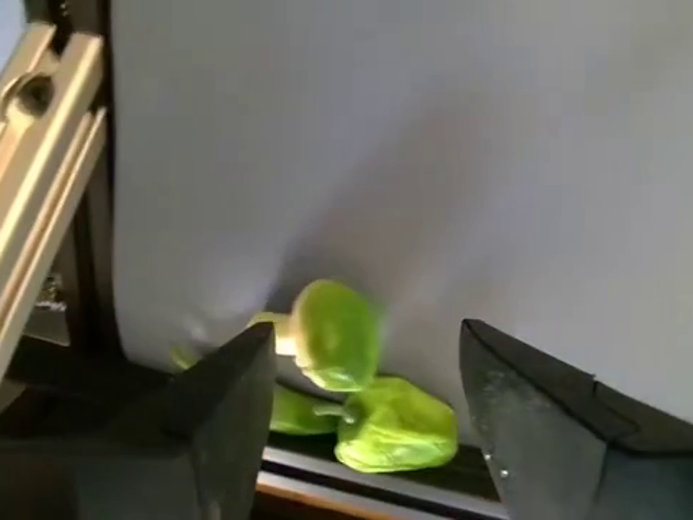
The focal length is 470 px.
> Guess how far the point at column 132, row 31 is from the lens. Give it in cm.
around 11.0 centimetres
> Distance of the point at column 595, row 380 from the lens, in cm?
around 7.2 centimetres
> depth from camera for the point at column 364, row 130
Give it in cm.
around 11.3 centimetres
> which one closer to camera, the point at column 417, row 123 or the point at column 158, row 360?
the point at column 417, row 123
> Looking at this photo, what's the depth of the point at column 363, row 364, in cm?
around 12.5 centimetres
> Estimate the distance that separates the point at column 59, row 195 and the point at column 364, row 130. Give it in cm.
around 7.4 centimetres
> What depth would a depth sensor at the camera report for the point at column 59, row 195, in cm?
around 10.8 centimetres
